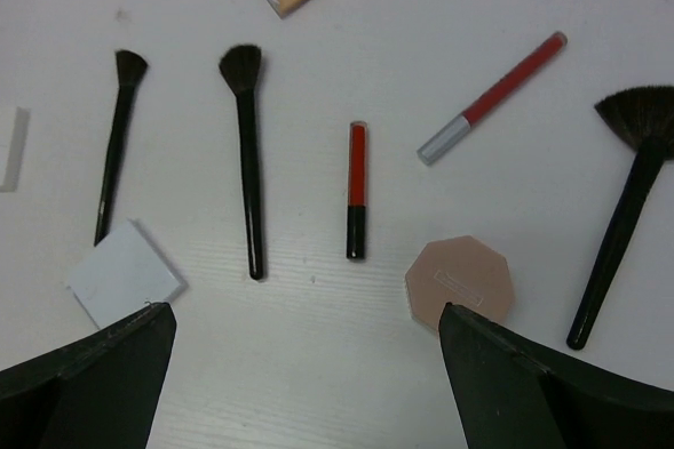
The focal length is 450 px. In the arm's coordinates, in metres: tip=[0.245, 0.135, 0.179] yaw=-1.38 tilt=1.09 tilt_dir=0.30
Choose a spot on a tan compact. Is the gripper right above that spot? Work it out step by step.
Tan compact: at (457, 270)
Going straight down, the gripper lands at: (358, 334)
Offset right in the image ≈ 0.065 m
Offset up in the image ≈ 0.037 m
Image right, in the arm's axes = (cos(yaw), sin(yaw)) = (cos(-1.38), sin(-1.38)) = (0.190, -0.982)
Image up, in the arm's axes = (-sin(yaw), cos(yaw)) = (0.982, 0.190)
Move = offset right × image right + offset up × image up = 0.065 × (0.190, -0.982) + 0.037 × (0.982, 0.190) = (0.049, -0.057) m
Target = tip + move = (0.245, 0.135) + (0.049, -0.057) = (0.294, 0.078) m
Distance to move = √(0.049² + (-0.057)²) = 0.075 m
Lined up (within 0.02 m)? 0.075 ≥ 0.02, so no
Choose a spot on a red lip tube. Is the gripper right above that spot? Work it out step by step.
Red lip tube: at (359, 131)
Going straight down, the gripper lands at: (358, 334)
Offset right in the image ≈ 0.007 m
Offset up in the image ≈ 0.145 m
Image right, in the arm's axes = (cos(yaw), sin(yaw)) = (cos(-1.38), sin(-1.38)) = (0.190, -0.982)
Image up, in the arm's axes = (-sin(yaw), cos(yaw)) = (0.982, 0.190)
Move = offset right × image right + offset up × image up = 0.007 × (0.190, -0.982) + 0.145 × (0.982, 0.190) = (0.144, 0.021) m
Target = tip + move = (0.245, 0.135) + (0.144, 0.021) = (0.389, 0.156) m
Distance to move = √(0.144² + 0.021²) = 0.146 m
Lined up (within 0.02 m)? 0.146 ≥ 0.02, so no
